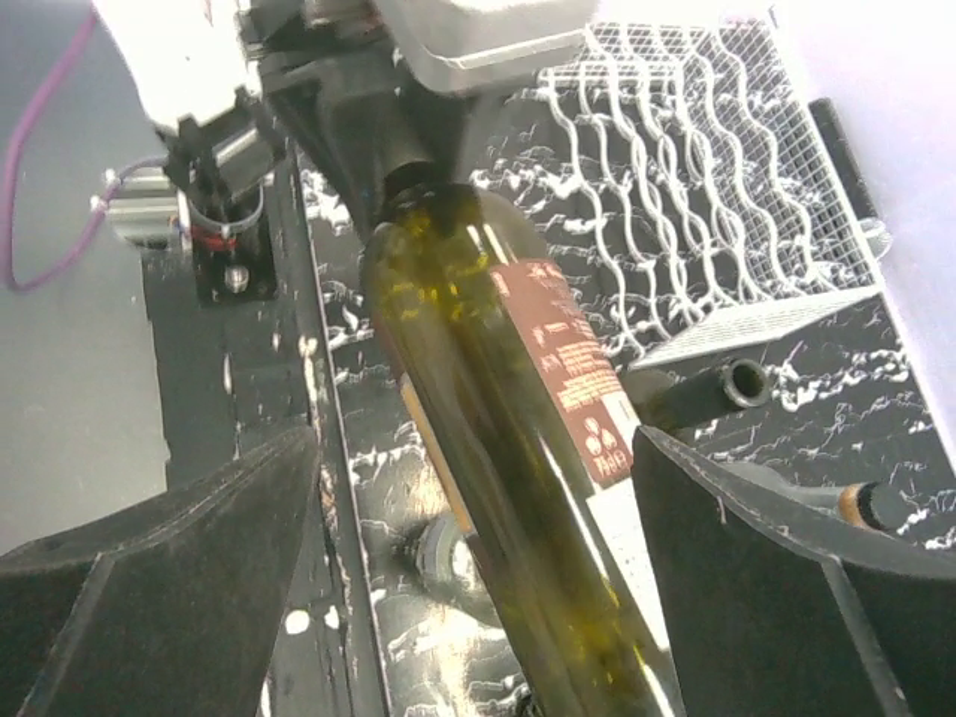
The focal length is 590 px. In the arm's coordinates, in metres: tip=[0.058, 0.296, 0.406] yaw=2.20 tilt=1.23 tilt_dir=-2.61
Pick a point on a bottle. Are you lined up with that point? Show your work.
Bottle: pixel (519, 407)
Where the gripper would land if lowered vertically: (436, 475)
Error right in the image ≈ 0.020 m
Error up in the image ≈ 0.017 m
Image right, in the arm's axes = (cos(yaw), sin(yaw)) = (cos(2.20), sin(2.20)) = (-0.589, 0.808)
Image up, in the arm's axes = (-sin(yaw), cos(yaw)) = (-0.808, -0.589)
Move = error right * image right + error up * image up = 0.020 * (-0.589, 0.808) + 0.017 * (-0.808, -0.589) = (-0.026, 0.006) m
New position = tip + move = (0.058, 0.296) + (-0.026, 0.006) = (0.032, 0.302) m
Length of the move = sqrt((-0.026)^2 + 0.006^2) = 0.027 m
Lined up (within 0.02 m)? 0.027 >= 0.02, so no
